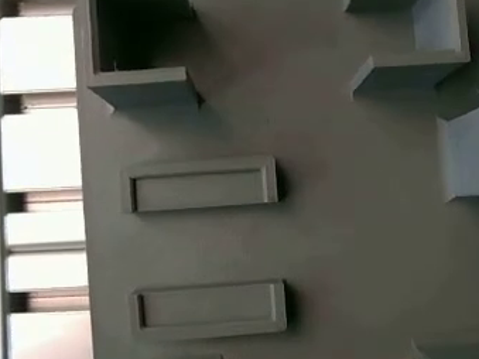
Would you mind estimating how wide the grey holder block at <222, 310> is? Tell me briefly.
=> Looks like 0.019 m.
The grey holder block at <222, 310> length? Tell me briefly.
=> Best guess, 0.056 m.
